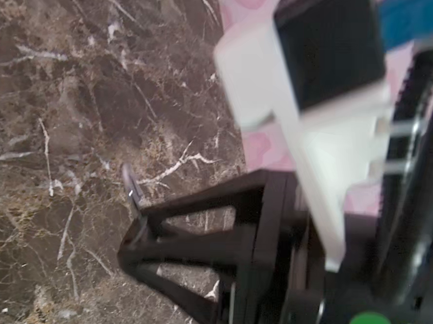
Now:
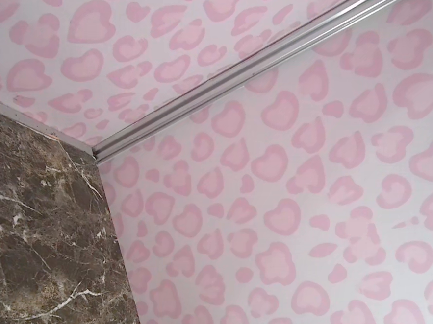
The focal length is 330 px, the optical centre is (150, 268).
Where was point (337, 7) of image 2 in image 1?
out of view
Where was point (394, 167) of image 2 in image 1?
out of view
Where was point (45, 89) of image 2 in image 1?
out of view
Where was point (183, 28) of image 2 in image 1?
out of view
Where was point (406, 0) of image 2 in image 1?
out of view
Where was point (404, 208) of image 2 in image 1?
out of view
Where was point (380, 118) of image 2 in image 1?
out of view
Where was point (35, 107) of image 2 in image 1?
out of view
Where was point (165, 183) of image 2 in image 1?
out of view
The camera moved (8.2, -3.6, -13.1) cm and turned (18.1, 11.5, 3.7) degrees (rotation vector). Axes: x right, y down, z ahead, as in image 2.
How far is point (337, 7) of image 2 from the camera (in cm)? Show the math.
In image 1: out of view, so can't triangulate
Depth by eye ≈ 60.3 cm
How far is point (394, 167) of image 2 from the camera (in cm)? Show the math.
In image 1: out of view, so can't triangulate
Depth by eye ≈ 61.0 cm
